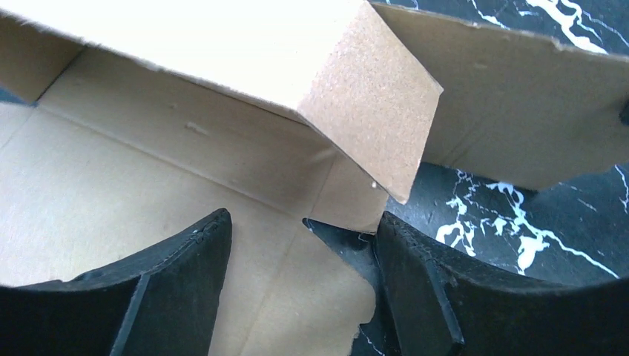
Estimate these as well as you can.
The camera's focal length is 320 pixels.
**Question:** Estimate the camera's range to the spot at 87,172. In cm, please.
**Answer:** 17.7 centimeters

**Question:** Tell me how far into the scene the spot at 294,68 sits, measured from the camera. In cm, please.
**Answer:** 7.5 centimeters

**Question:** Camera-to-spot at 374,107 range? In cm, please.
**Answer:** 8.6 centimeters

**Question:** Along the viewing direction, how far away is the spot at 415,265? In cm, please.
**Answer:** 10.1 centimeters

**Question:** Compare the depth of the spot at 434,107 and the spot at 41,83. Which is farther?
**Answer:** the spot at 41,83

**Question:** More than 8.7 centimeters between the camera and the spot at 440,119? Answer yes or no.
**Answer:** yes

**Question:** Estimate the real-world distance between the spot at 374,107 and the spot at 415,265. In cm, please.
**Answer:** 5.1 centimeters

